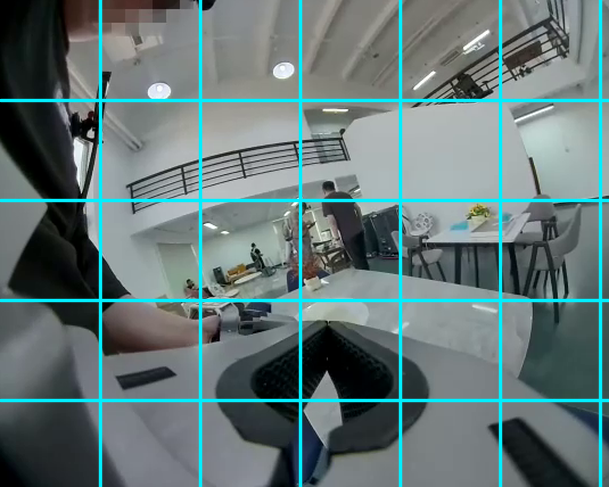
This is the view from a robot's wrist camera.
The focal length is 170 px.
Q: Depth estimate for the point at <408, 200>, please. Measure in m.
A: ~3.16 meters.
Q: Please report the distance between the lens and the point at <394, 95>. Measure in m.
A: ~5.11 meters.
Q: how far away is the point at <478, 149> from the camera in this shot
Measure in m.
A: ~1.58 meters.
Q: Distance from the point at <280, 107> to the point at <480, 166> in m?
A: ~5.13 meters.
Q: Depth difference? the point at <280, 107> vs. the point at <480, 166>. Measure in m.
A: ~2.62 meters.
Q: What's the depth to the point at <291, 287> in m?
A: ~1.39 meters.
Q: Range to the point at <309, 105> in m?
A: ~4.45 meters.
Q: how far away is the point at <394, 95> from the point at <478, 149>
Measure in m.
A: ~6.04 meters.
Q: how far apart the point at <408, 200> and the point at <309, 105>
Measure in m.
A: ~4.19 meters.
